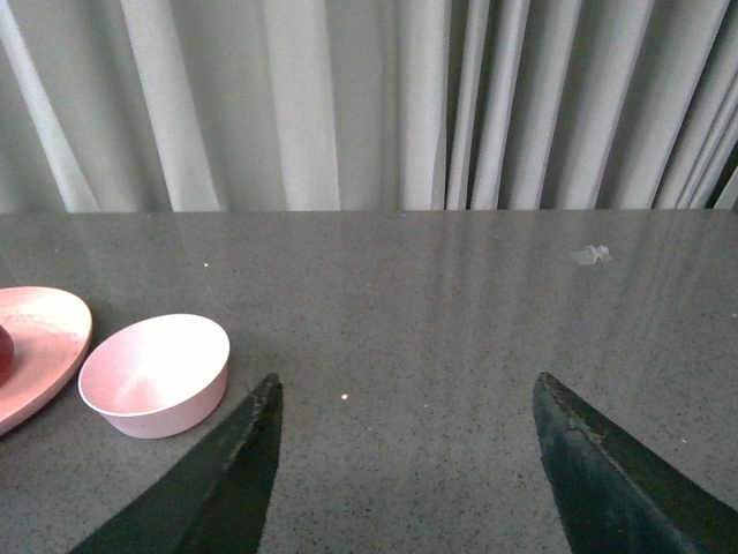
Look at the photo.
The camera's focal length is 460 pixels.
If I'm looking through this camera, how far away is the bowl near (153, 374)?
It's 43 centimetres away.
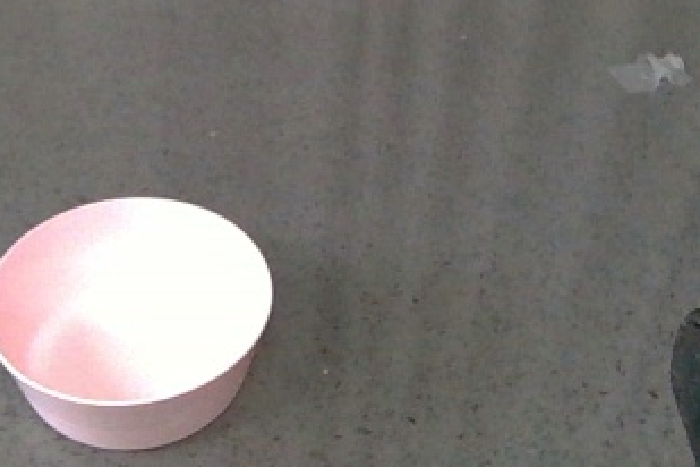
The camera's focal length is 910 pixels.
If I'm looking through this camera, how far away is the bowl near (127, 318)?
It's 43 centimetres away.
